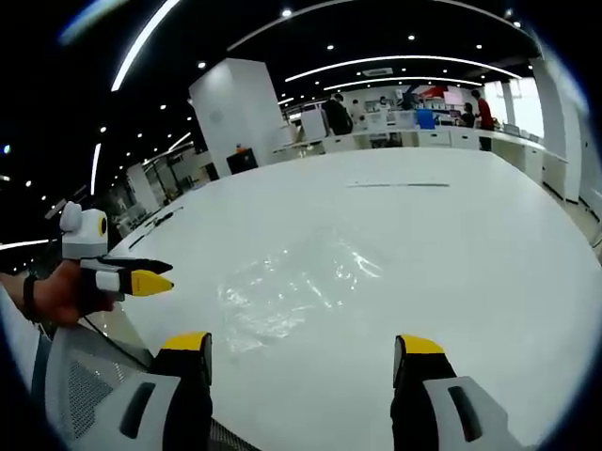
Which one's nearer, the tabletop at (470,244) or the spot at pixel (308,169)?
The tabletop at (470,244).
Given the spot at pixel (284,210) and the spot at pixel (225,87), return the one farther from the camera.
The spot at pixel (225,87).
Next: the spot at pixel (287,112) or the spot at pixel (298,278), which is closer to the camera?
The spot at pixel (298,278).
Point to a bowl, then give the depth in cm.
I can't tell, because I don't see any bowl.
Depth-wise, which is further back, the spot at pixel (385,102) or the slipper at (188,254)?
I'd need a view that shows the slipper, and this one doesn't.
